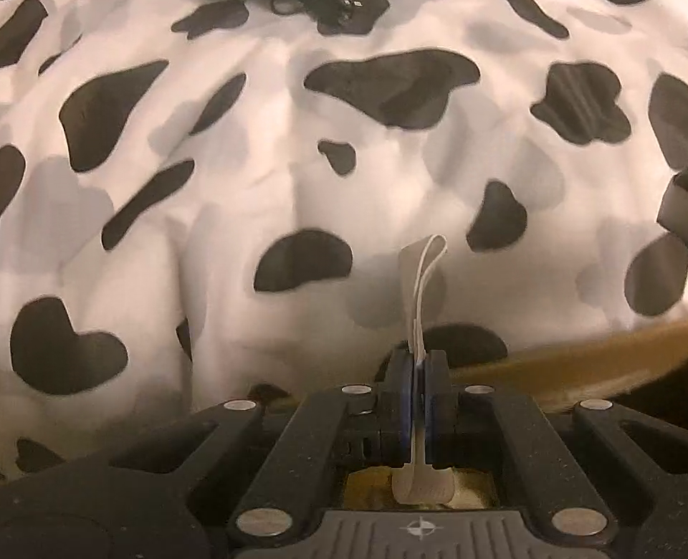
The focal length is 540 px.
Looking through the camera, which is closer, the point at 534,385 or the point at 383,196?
the point at 534,385

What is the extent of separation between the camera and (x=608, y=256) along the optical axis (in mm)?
261

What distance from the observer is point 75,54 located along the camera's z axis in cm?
33.1

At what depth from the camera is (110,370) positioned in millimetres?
259

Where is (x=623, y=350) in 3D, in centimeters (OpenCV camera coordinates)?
(12.7, 3.4, 21.9)

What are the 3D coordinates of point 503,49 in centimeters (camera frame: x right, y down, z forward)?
(10.3, -15.2, 31.8)

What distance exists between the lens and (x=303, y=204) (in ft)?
0.882

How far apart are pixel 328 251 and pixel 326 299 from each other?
23 millimetres

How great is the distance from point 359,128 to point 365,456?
0.734ft

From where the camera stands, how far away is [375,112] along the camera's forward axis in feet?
0.970

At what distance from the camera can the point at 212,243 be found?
0.826 ft

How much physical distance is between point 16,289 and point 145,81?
0.156 meters

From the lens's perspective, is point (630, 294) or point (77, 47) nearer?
point (630, 294)

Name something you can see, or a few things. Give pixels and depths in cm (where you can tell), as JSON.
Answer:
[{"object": "thin white strap", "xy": [420, 292]}, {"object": "small black cord", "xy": [325, 8]}, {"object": "cow-print bed cover", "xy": [353, 122], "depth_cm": 29.2}]

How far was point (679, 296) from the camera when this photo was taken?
0.263m

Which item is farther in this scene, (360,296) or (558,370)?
(360,296)

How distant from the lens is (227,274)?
0.256 m

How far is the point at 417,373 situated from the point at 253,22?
30.8 cm
